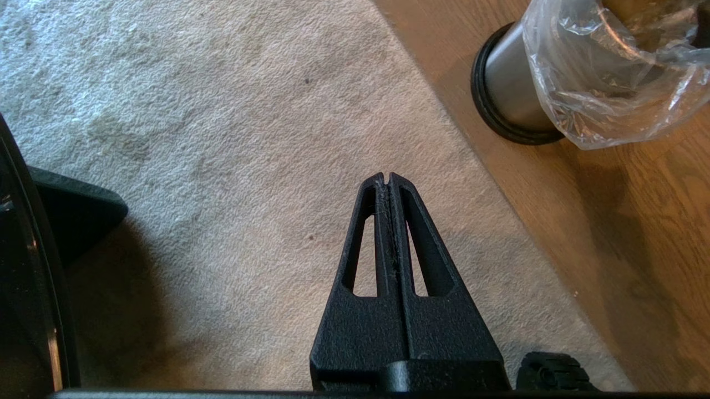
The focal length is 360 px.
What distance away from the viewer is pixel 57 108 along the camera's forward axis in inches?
26.00

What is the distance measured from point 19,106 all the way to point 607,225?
1.11m

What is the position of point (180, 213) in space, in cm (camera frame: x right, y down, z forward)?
(-31.3, 1.2, 65.2)

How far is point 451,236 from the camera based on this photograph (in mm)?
657

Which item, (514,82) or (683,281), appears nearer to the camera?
(514,82)

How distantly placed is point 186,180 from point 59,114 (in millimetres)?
267

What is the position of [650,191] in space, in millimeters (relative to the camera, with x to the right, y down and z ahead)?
(557, -30, 672)

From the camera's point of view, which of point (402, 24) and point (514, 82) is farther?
point (402, 24)

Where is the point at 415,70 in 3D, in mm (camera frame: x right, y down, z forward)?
(115, -254, 672)

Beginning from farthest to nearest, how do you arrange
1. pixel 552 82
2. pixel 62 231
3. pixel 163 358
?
pixel 163 358 > pixel 62 231 > pixel 552 82

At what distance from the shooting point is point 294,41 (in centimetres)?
67.0

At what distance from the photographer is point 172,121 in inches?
25.94

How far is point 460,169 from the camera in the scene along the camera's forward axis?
0.67 m

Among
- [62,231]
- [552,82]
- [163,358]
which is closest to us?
[552,82]

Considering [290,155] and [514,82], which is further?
[290,155]

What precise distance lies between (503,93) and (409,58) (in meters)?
0.18

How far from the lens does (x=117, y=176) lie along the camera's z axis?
2.148ft

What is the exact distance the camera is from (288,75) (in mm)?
667

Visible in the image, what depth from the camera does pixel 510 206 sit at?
66.5cm

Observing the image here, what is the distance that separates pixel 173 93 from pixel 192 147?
10.6cm

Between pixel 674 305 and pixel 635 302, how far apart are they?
0.07 m

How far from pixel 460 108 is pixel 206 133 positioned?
47.0 cm

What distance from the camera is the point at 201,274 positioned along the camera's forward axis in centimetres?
64.8
